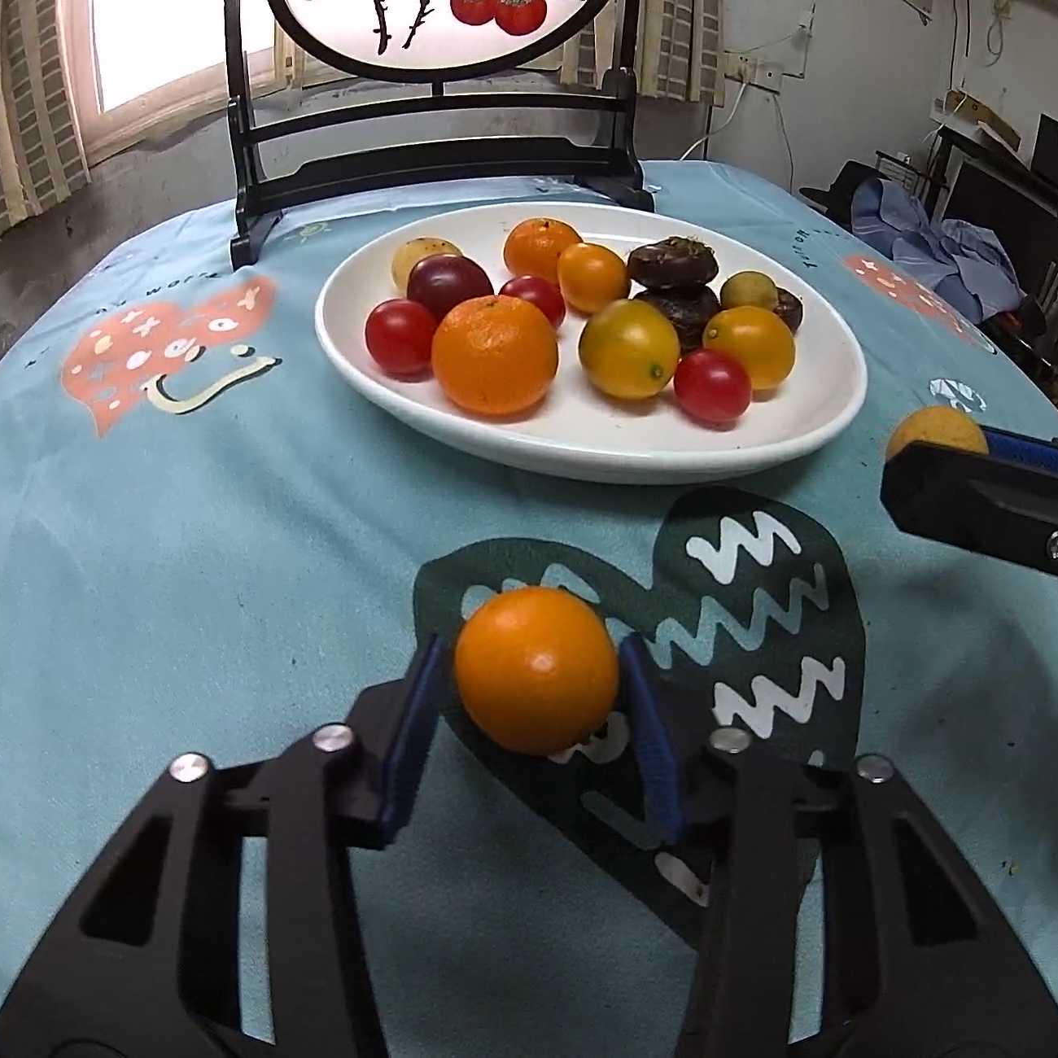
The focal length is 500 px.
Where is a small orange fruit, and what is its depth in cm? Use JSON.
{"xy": [536, 668], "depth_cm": 9.9}
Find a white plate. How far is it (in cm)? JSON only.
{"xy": [441, 424], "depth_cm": 13.7}
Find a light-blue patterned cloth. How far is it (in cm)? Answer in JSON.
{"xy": [164, 570], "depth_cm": 13.7}
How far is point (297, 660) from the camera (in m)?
0.125
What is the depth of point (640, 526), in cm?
15.7
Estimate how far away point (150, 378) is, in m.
0.203
